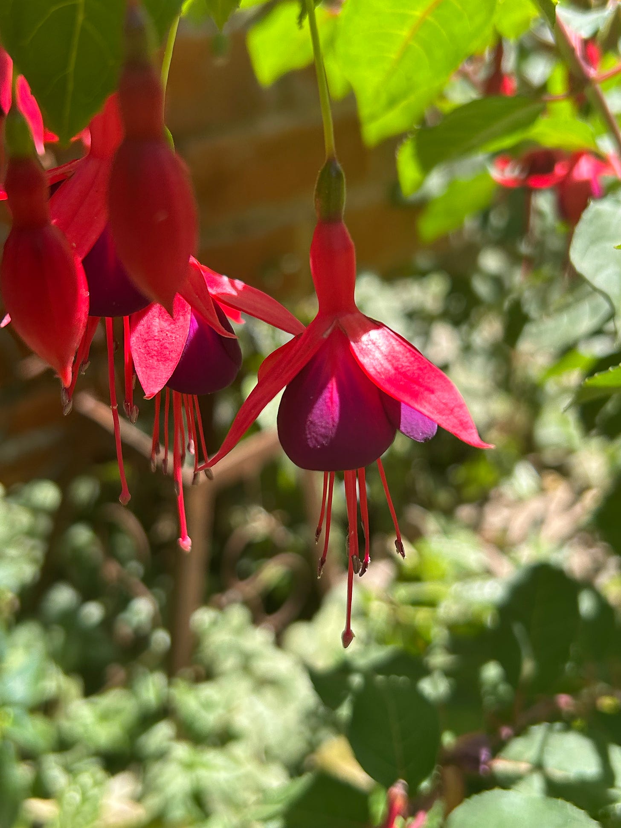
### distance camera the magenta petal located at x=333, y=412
0.199 metres.

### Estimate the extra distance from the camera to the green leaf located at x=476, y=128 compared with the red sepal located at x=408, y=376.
0.099 metres.

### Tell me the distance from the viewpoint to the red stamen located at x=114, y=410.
0.215 metres.

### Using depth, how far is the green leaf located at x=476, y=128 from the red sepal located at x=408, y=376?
0.122 metres.

